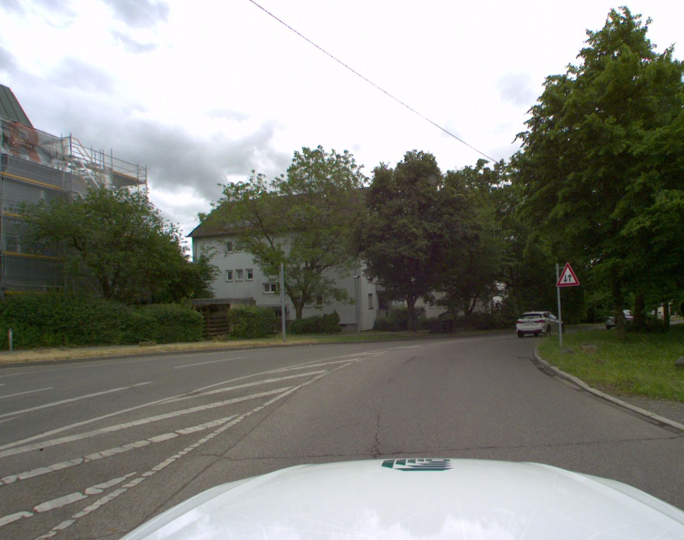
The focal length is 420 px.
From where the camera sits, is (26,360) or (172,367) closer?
(172,367)

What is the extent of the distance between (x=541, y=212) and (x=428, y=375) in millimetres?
9222

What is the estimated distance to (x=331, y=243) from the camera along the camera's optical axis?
3562cm

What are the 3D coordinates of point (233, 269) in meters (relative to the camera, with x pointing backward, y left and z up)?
(-43.45, 10.12, -0.02)

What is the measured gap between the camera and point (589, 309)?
42377mm

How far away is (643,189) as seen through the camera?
11.1 m

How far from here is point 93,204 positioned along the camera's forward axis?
78.0 feet

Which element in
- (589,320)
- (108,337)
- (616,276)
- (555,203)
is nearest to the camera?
(616,276)

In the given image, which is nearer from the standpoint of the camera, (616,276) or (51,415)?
(51,415)

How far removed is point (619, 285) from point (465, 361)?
23.6 feet

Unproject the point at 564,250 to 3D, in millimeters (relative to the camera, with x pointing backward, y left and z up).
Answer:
(-16466, -9406, 849)

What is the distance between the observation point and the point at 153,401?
7087 mm

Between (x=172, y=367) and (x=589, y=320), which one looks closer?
(x=172, y=367)

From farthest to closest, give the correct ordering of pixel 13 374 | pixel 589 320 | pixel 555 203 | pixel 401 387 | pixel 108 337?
pixel 589 320, pixel 108 337, pixel 555 203, pixel 13 374, pixel 401 387

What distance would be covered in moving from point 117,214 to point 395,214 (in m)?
14.1

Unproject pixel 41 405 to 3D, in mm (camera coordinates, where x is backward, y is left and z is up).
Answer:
(-7115, 4465, -2068)

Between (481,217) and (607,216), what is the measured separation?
15.6 m

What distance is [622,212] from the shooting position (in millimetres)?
11489

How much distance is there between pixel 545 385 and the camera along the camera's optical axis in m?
7.35

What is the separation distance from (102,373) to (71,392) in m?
2.64

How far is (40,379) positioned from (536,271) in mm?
35805

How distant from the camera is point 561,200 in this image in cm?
1311

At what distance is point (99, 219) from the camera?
25.3 meters
